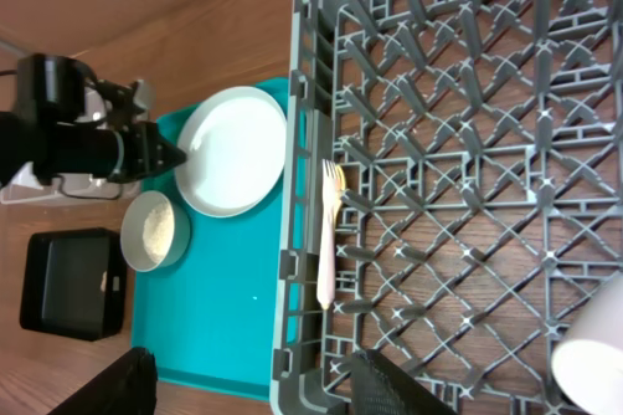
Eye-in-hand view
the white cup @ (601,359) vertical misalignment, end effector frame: 4 inches down
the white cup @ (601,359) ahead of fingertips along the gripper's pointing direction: 4 inches
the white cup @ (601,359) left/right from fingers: 8 inches right
